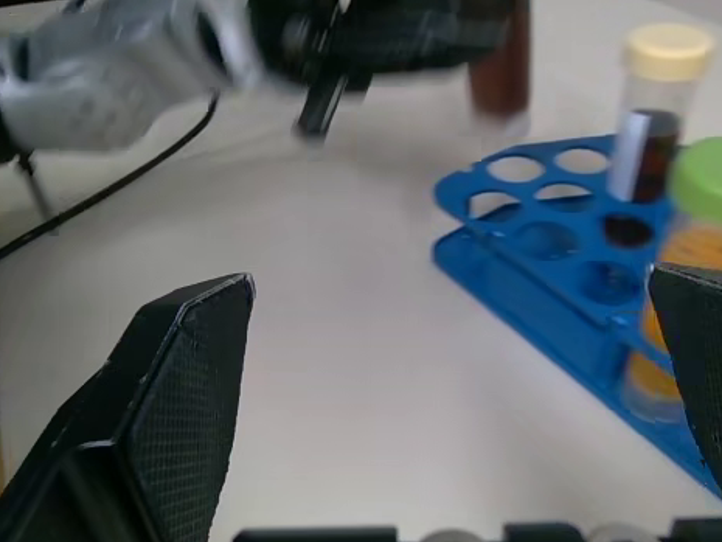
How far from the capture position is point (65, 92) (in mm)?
291

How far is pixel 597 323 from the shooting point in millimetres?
238

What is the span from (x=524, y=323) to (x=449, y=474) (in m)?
0.081

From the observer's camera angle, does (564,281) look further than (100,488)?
Yes

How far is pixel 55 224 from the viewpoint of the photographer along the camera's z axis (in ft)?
1.238

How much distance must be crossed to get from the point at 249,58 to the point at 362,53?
5.0 cm

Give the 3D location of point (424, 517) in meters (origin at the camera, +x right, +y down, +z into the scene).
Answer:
(0.024, 0.093, 0.228)

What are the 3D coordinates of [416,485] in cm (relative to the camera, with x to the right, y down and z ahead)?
(2.2, 8.4, 23.8)

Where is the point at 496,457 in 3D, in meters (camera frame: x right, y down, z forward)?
(0.055, 0.076, 0.244)

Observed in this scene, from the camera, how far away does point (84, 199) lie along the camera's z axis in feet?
1.299

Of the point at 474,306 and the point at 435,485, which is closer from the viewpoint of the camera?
the point at 435,485

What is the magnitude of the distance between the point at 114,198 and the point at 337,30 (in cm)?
20.4

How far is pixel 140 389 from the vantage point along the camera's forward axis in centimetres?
6.7

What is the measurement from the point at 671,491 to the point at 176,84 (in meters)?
0.279

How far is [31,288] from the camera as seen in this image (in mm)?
342

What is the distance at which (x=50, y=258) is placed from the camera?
35.9 centimetres

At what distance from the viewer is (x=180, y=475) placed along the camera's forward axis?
0.238ft

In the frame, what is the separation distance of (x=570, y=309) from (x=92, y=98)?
236 millimetres

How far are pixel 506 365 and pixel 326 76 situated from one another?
0.502 ft

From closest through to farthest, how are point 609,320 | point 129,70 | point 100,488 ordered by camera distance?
point 100,488 < point 609,320 < point 129,70

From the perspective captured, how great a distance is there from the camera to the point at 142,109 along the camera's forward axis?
1.001 feet

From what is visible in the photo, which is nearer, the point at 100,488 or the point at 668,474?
the point at 100,488

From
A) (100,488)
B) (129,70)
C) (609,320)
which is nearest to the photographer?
(100,488)
